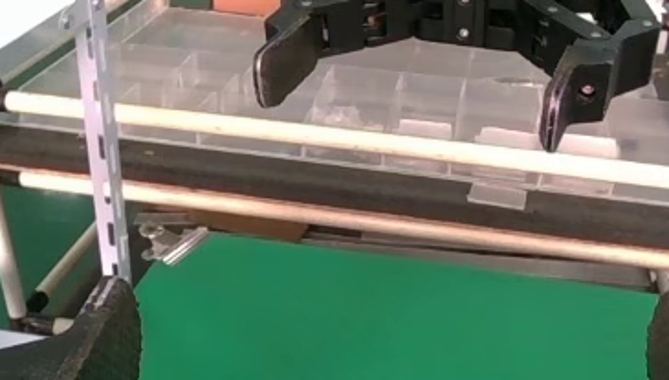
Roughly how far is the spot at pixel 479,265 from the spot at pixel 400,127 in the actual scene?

8.6 inches.

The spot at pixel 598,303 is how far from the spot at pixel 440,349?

7.4 inches.

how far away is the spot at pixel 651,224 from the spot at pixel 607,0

29.6 inches.

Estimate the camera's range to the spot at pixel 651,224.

39.5 inches.

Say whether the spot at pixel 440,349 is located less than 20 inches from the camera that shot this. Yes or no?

No.

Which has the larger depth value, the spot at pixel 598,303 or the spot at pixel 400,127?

The spot at pixel 400,127.

